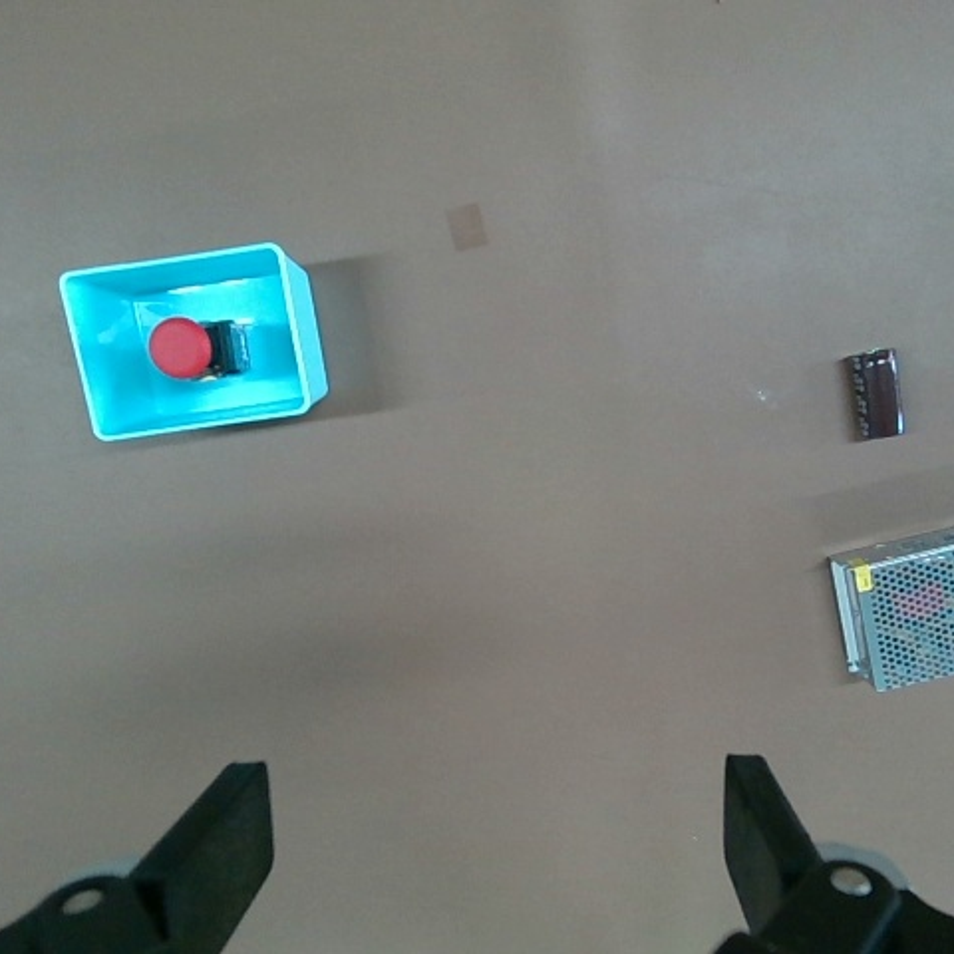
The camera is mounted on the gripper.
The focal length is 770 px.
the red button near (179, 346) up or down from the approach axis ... up
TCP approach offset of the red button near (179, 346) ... 13.0 inches
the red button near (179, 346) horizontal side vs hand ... left
